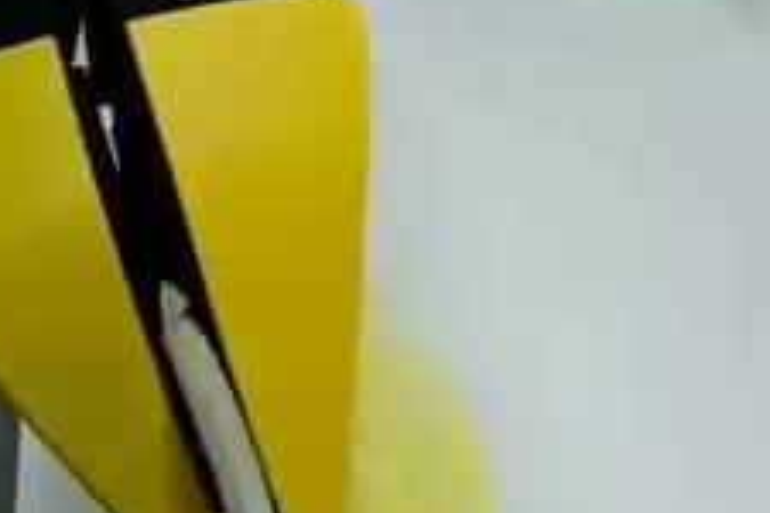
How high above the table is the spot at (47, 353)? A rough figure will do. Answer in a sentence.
Relative to the table, the height of the spot at (47, 353) is 9 inches.
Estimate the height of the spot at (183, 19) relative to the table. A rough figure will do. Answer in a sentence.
Relative to the table, the height of the spot at (183, 19) is 9 inches.
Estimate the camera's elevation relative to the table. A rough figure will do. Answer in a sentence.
The lens's height over the table is 11 inches.
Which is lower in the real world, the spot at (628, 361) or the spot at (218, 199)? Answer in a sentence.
The one that's lower is the spot at (628, 361).
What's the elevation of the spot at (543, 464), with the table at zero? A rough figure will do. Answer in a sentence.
Relative to the table, the height of the spot at (543, 464) is 0 inches.
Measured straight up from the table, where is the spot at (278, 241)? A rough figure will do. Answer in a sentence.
Measured up from the table, the spot at (278, 241) is at 9 inches.
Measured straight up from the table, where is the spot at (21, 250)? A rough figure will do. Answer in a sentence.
Relative to the table, the height of the spot at (21, 250) is 9 inches.
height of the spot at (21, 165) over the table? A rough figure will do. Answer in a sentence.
Relative to the table, the height of the spot at (21, 165) is 9 inches.
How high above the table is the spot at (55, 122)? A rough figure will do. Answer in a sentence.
Relative to the table, the height of the spot at (55, 122) is 9 inches.
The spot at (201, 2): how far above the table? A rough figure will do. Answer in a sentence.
Measured up from the table, the spot at (201, 2) is at 9 inches.
